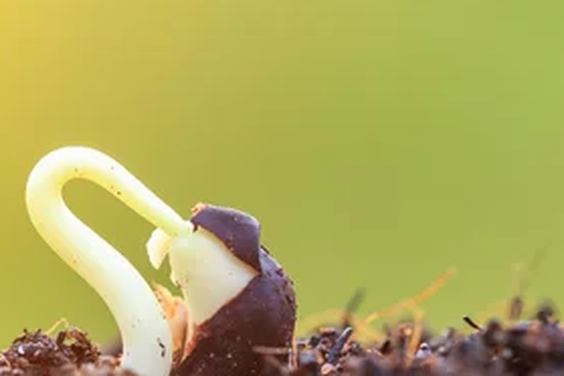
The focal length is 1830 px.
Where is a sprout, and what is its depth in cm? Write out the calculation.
Pixel: (201, 269)
Opposite edges: (37, 164), (263, 354)
Size in the image = sqrt((263 - 37)^2 + (354 - 164)^2) = 295 px
Actual size: about 2.4 cm
Distance from the camera = focal length * actual size / size in the image = 1830 * 2.4 / 295 = 14.9 cm
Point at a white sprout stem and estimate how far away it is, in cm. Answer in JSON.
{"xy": [104, 255], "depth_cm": 15.1}
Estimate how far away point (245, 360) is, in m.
0.146
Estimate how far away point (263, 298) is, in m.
0.146
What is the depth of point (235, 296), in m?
0.146
